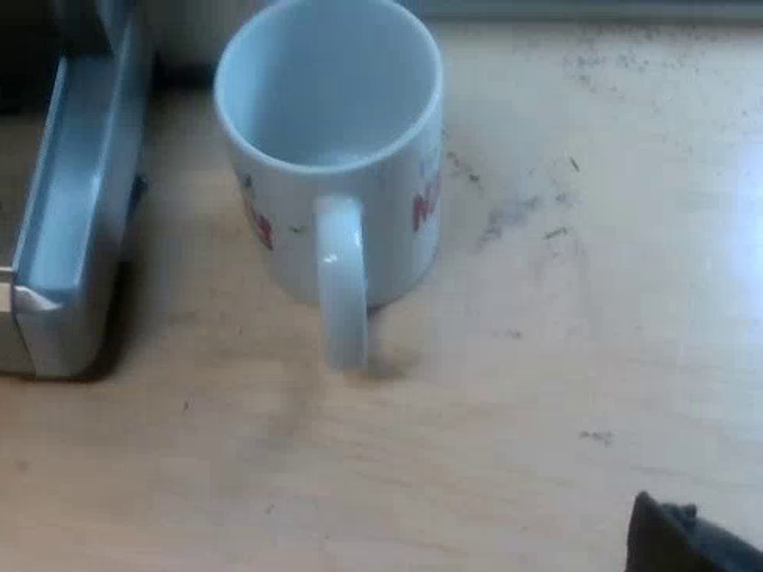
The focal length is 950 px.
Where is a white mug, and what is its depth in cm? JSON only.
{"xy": [332, 140], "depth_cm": 40.6}
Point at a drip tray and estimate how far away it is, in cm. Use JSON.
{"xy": [66, 204], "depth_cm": 38.4}
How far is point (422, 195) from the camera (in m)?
0.359
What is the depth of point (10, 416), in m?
0.412
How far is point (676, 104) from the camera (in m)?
0.429
